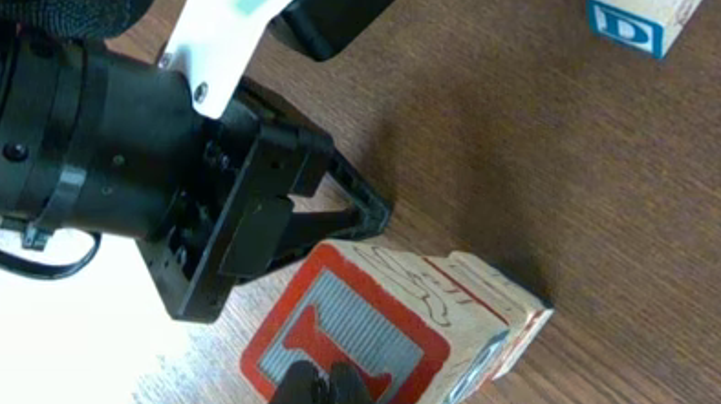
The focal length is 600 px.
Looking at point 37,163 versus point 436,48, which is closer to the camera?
point 37,163

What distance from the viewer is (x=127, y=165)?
164mm

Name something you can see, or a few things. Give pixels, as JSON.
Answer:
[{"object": "red-framed wooden cube", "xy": [354, 326]}]

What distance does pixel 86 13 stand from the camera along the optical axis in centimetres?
14.8

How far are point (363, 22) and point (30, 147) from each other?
10.3 cm

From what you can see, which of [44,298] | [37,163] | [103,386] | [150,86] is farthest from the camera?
[44,298]

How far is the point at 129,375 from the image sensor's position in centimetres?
31.0

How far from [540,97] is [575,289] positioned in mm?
78

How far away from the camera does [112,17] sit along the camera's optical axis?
0.148 metres

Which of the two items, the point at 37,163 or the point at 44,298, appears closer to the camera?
the point at 37,163

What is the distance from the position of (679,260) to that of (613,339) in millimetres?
36

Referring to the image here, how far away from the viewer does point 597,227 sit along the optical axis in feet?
0.756

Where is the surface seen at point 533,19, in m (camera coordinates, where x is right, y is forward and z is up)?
(0.073, 0.254, 0.078)

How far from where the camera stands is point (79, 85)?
155 mm

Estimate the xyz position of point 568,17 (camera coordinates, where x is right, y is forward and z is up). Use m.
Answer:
(0.086, 0.248, 0.077)

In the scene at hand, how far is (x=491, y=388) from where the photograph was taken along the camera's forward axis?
0.236 meters

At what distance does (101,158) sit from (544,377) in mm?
174

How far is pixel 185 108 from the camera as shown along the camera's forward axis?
17.7 centimetres
